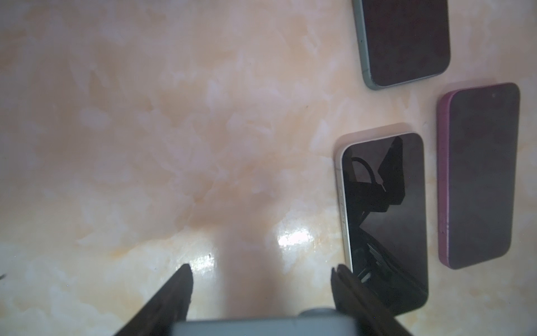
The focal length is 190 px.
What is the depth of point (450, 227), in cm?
16.3
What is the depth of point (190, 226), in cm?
13.6
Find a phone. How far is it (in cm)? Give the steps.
Position in the image: (478, 112)
Edges: (478, 87), (478, 262)
Size in the image = 262 - 87 = 175 px
Physical size ~ 14.5 cm
Depth = focal length * physical size / size in the image = 190 * 14.5 / 175 = 15.7 cm
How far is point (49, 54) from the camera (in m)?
0.114
